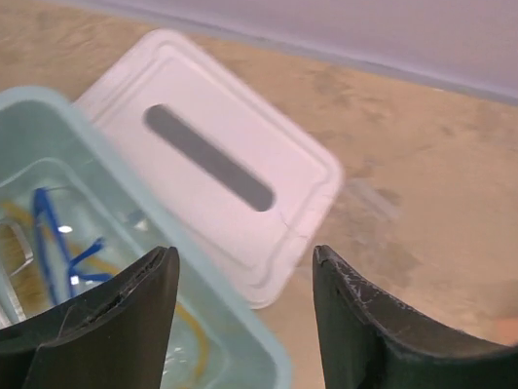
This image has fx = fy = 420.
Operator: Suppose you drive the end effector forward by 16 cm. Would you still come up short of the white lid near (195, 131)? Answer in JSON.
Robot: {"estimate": true}
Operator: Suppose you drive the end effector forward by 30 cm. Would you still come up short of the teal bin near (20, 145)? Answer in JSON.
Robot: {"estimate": false}
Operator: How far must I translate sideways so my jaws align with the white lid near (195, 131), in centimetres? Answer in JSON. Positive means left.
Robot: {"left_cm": 7.1}
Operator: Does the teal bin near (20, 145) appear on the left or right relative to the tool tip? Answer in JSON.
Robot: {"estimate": "left"}
